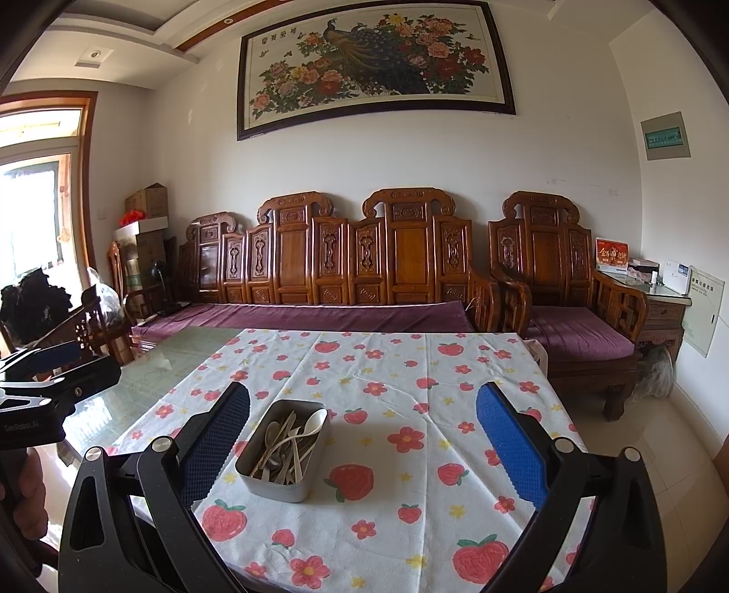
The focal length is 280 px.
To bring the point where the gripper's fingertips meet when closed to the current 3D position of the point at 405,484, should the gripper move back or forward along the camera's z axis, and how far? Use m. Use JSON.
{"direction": "forward", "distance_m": 0.259}

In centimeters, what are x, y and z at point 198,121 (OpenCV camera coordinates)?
(-130.0, -147.5, 157.4)

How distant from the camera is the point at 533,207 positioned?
51.91 inches

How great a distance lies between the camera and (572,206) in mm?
1242

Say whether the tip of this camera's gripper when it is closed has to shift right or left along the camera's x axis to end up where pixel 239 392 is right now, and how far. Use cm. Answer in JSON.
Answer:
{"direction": "left", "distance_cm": 5.1}

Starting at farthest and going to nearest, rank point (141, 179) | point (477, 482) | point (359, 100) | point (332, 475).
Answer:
point (141, 179) > point (359, 100) > point (332, 475) > point (477, 482)

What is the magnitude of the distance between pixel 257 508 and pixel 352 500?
0.156 meters

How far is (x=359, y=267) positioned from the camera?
1586 mm

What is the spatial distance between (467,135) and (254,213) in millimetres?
1433

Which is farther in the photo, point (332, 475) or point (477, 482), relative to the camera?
point (332, 475)

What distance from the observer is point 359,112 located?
1376mm

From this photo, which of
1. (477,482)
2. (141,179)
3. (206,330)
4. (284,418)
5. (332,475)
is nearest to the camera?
(477,482)

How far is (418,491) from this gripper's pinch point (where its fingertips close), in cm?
36.3

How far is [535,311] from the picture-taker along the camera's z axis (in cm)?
125.9

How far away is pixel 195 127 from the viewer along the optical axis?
159.2 cm

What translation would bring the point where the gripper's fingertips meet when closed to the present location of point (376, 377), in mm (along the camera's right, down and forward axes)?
(32, 142, 572)

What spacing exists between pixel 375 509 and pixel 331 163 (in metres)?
1.680

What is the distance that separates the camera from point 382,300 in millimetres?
1574

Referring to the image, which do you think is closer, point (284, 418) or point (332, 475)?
point (332, 475)

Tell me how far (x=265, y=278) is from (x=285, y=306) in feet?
0.883

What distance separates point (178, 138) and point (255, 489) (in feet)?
8.324

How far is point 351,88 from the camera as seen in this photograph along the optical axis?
132.3 cm

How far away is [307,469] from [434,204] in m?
1.445

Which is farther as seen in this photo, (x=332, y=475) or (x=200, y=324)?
(x=200, y=324)

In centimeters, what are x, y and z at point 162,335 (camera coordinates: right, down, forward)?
(-117.3, 16.1, 133.8)

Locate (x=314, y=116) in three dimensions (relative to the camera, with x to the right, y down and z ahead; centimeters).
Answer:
(-30.3, -118.7, 142.8)

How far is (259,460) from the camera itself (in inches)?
16.78
